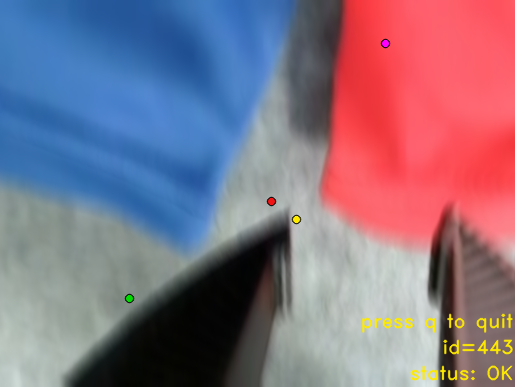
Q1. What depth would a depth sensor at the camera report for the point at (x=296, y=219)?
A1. About 16 centimetres

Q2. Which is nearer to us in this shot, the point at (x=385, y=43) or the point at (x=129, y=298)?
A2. The point at (x=385, y=43)

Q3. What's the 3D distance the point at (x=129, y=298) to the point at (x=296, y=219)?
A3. About 6 centimetres

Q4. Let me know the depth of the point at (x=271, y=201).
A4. About 16 centimetres

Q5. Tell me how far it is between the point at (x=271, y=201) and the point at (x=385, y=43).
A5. About 5 centimetres

